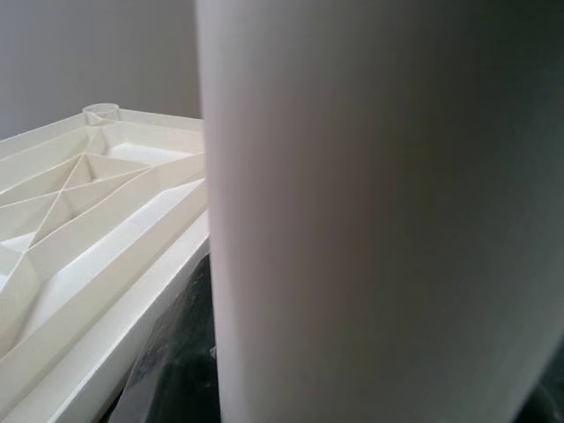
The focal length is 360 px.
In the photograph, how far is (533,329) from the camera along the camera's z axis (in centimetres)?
8.9

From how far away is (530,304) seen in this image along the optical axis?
0.09 m

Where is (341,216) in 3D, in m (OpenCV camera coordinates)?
(0.013, 0.002, 0.077)

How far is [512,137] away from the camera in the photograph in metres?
0.07

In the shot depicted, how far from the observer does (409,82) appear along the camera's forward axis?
0.07 meters

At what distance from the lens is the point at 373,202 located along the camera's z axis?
0.249 feet

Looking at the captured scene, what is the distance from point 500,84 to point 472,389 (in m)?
0.07

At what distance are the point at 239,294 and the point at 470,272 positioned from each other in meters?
0.05

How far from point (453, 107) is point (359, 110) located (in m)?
0.02

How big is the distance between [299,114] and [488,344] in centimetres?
7.4

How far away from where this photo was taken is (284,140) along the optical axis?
0.225 ft

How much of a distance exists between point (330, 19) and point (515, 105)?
3.9 cm

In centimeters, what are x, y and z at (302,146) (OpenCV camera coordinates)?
(0.4, -1.2, 7.2)

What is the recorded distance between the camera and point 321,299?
8.2cm

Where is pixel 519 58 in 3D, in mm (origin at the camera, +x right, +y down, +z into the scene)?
(43, -27, 64)

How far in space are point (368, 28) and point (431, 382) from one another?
82mm

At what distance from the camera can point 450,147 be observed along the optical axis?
7.1 cm

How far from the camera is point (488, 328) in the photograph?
0.284ft
